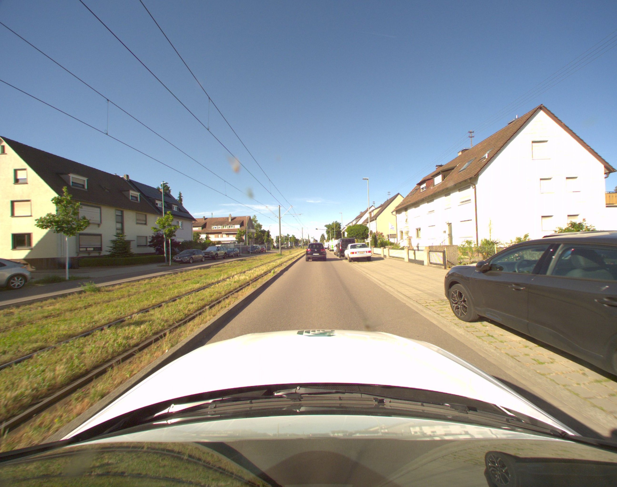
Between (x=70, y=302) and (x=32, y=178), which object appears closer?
(x=70, y=302)

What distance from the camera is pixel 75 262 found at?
20322mm

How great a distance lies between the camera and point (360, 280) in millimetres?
9110

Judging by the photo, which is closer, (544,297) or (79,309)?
(544,297)

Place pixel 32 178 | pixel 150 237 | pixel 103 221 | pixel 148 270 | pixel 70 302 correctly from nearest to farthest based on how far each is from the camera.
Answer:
pixel 70 302 → pixel 148 270 → pixel 32 178 → pixel 103 221 → pixel 150 237

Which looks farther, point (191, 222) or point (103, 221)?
point (191, 222)

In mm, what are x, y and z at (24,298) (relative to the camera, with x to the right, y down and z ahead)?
(-9581, 1854, 7683)

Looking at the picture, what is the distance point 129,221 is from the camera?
2824 cm

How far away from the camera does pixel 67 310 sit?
19.6ft

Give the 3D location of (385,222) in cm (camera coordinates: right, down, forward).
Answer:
(1435, -392, 4572)

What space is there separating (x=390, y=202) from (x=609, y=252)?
45.8 metres

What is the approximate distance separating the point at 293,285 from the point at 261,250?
44986mm

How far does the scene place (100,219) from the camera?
2429 centimetres

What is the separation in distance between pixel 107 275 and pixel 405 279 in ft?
56.5

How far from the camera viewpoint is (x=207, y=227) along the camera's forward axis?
77.1m

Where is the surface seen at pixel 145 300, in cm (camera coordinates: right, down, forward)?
(-472, 163, 652)

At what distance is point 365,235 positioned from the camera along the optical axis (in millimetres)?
39513

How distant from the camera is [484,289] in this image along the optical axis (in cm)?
362

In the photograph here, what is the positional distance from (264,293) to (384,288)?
3.87 m

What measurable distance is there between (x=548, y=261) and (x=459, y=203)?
19481 millimetres

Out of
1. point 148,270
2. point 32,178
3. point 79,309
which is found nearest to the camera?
point 79,309

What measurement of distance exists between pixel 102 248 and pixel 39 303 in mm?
23270

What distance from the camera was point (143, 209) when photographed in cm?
3035
